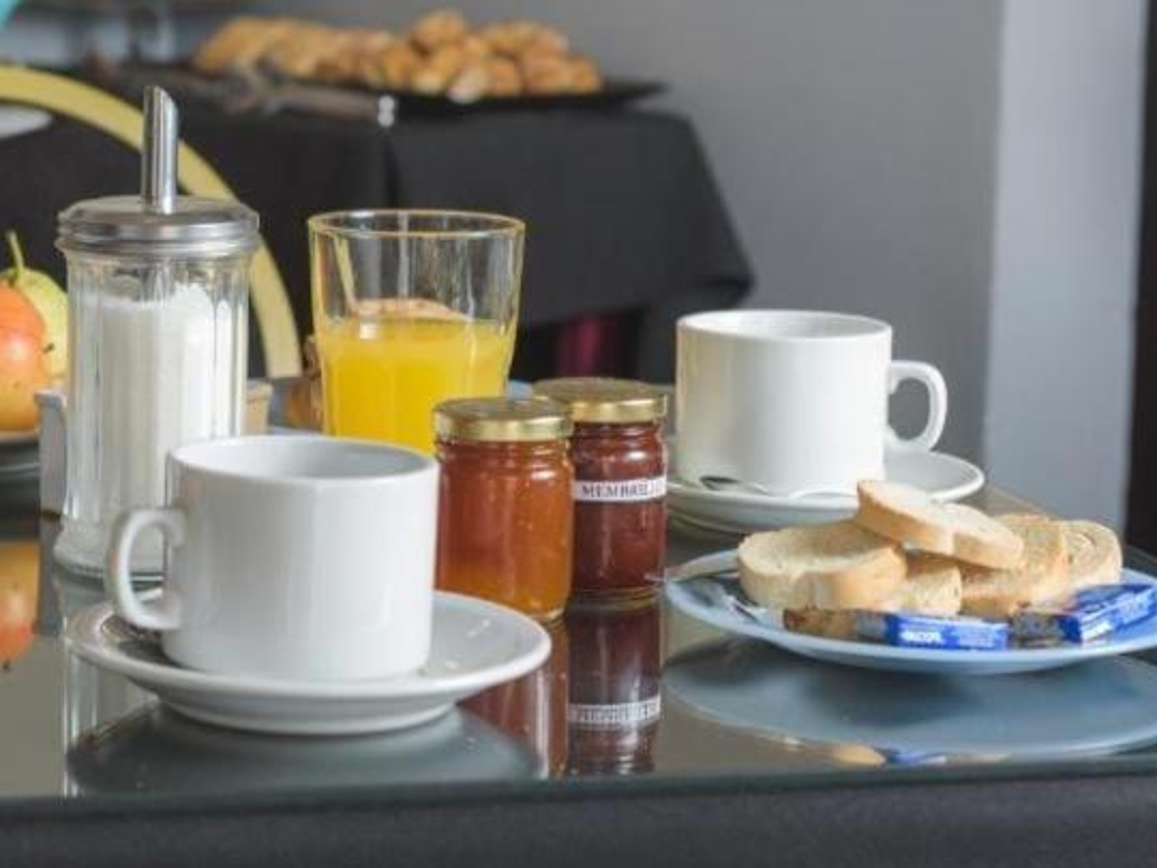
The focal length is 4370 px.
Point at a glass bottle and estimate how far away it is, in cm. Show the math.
Position in the image: (146, 339)
Edge pixels: (97, 571), (168, 97)
Span in the image = √((168 - 97)² + (571 - 97)²) = 479 px
Physical span ≈ 17.8 cm
Distance from the camera = focal length × physical span / span in the image = 4370 × 17.8 / 479 = 162.4 cm
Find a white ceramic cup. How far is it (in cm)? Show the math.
Position in the image: (290, 560)
Edge pixels: (110, 560), (433, 556)
Span in the image = √((433 - 110)² + (560 - 556)²) = 323 px
Physical span ≈ 10.4 cm
Distance from the camera = focal length × physical span / span in the image = 4370 × 10.4 / 323 = 140.7 cm
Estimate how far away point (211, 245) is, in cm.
160.0
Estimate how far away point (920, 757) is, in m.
1.400
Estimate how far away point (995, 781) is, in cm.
139.0
